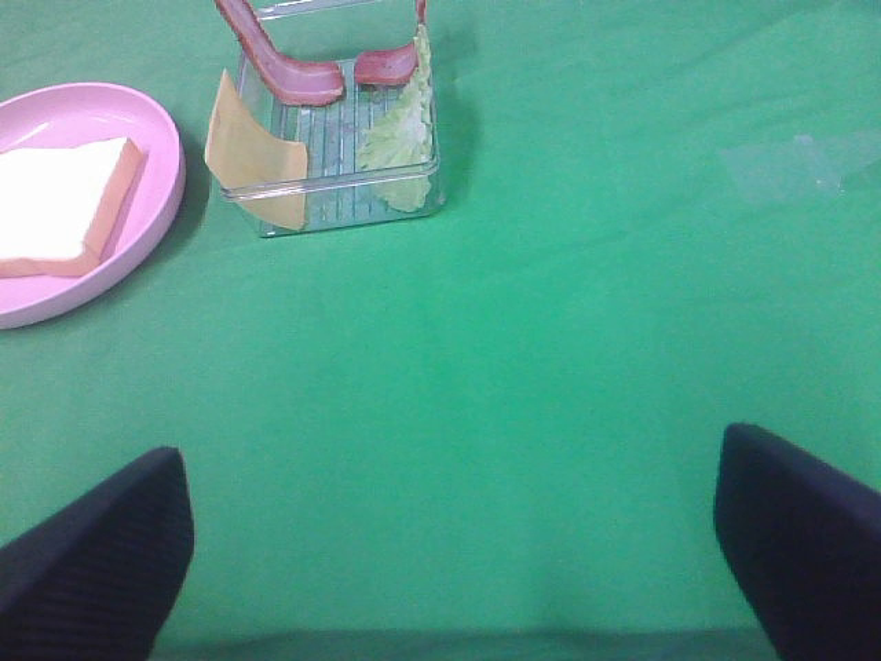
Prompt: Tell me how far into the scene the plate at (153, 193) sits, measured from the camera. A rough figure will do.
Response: 19 in.

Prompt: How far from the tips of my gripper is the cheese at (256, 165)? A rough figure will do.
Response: 14 in.

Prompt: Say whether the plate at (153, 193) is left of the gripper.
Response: Yes.

